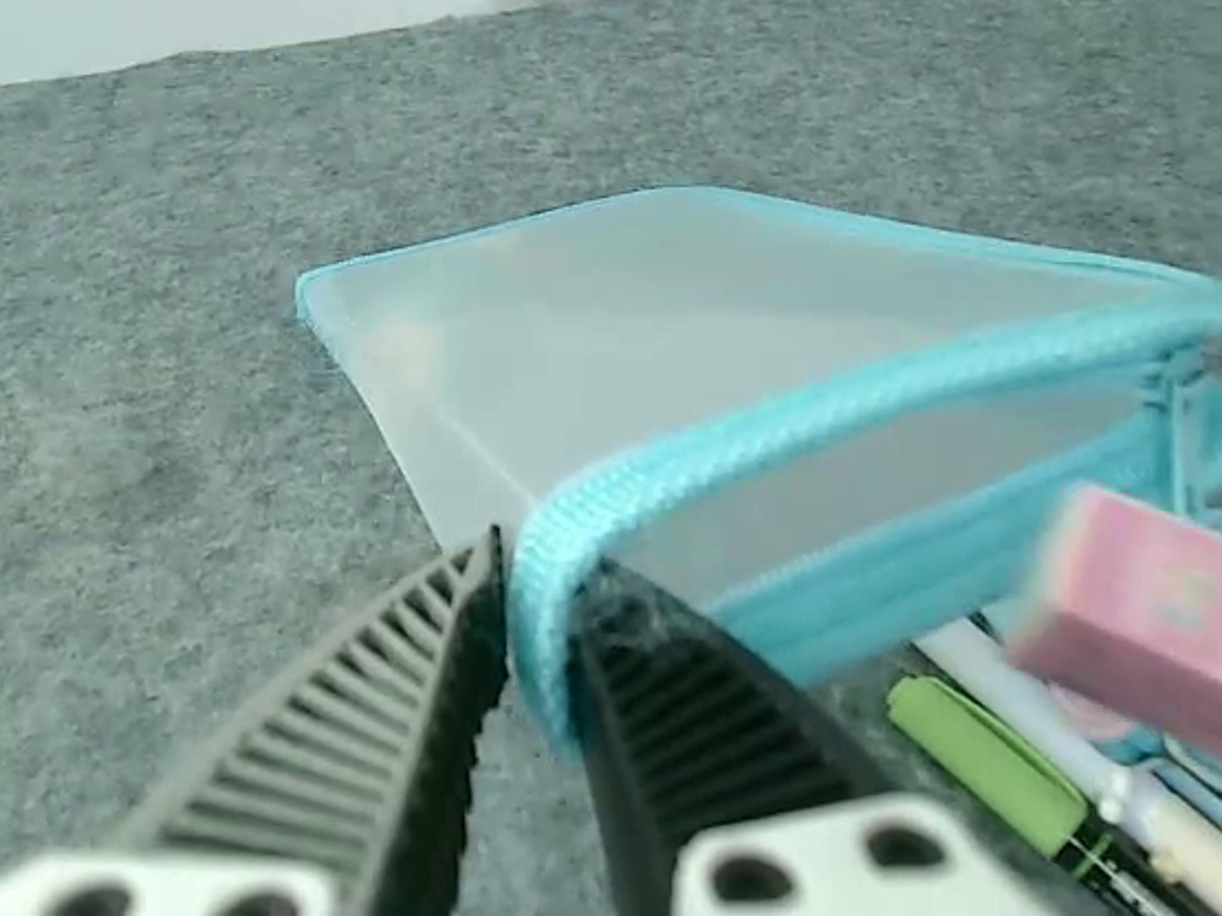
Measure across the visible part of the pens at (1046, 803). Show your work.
Actual span: about 1.5 cm
Opposite edges: (1020, 833), (1067, 780)
Apparent span = sqrt((1067 - 1020)^2 + (833 - 780)^2) = 71 px
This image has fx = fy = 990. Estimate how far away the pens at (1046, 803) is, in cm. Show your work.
Distance = focal length * actual span / apparent span = 990 * 1.5 / 71 = 20.9 cm
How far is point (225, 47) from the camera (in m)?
0.461
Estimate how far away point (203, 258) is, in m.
0.362
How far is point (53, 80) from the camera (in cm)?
45.6
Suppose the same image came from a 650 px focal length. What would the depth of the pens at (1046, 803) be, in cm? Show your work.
Distance = focal length * actual span / apparent span = 650 * 1.5 / 71 = 13.7 cm
